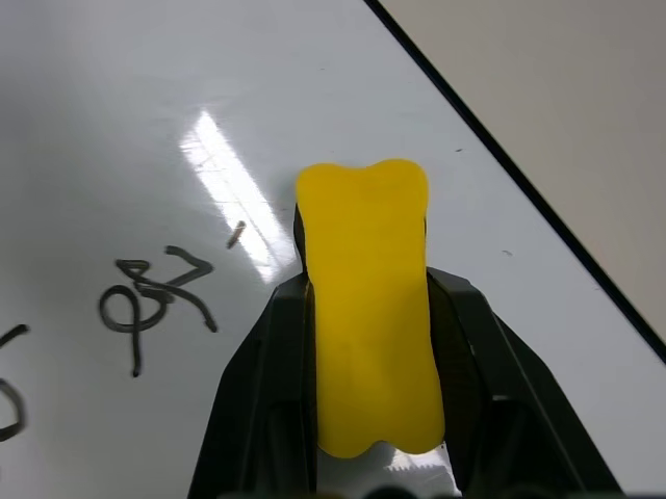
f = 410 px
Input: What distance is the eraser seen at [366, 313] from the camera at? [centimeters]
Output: 8.4
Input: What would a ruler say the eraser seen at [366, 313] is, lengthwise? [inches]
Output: 2.3
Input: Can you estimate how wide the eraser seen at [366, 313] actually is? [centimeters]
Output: 2.4
